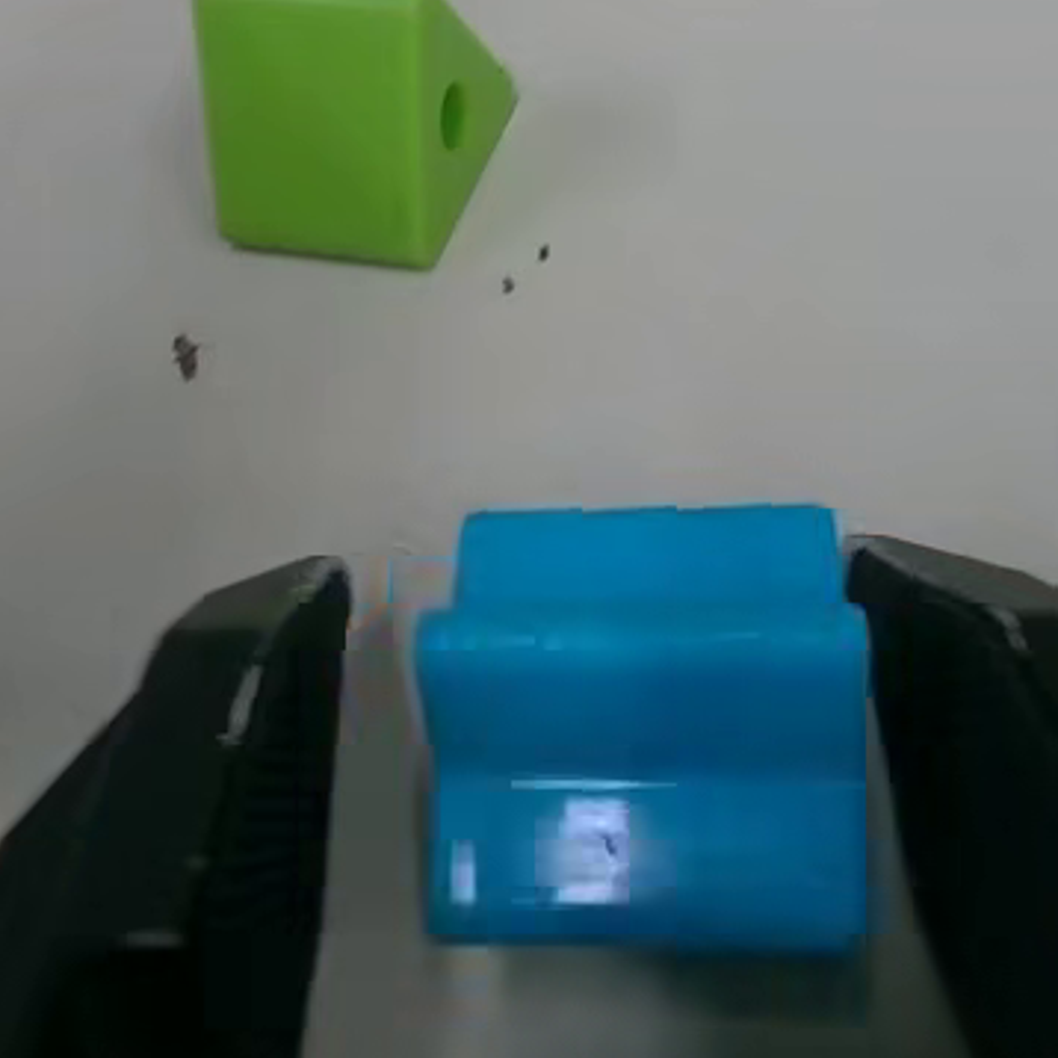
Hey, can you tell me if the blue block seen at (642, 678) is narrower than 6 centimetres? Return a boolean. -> true
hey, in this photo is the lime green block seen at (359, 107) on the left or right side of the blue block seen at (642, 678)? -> left
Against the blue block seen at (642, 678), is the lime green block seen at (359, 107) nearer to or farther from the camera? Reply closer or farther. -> farther
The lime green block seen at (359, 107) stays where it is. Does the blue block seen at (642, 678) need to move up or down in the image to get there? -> up
